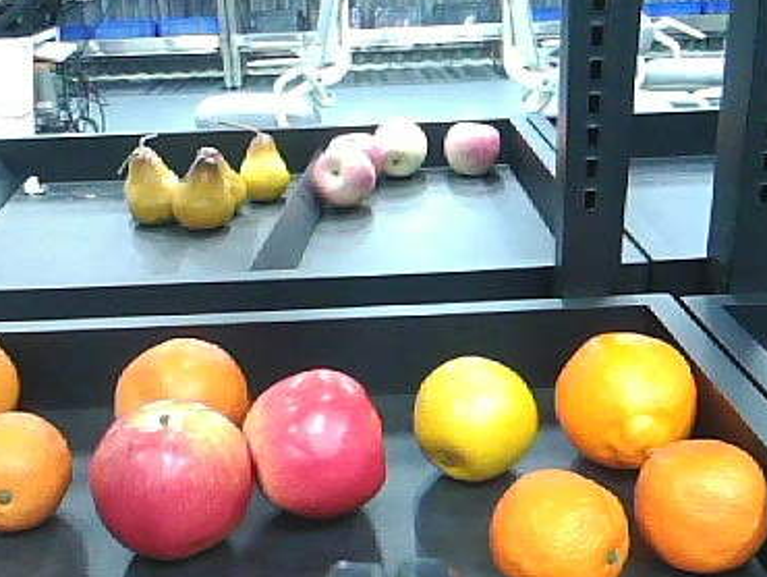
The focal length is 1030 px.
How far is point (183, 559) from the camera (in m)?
0.631
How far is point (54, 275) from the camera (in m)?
1.131
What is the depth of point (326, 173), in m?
1.312
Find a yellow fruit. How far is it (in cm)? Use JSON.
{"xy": [477, 416], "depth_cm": 66.6}
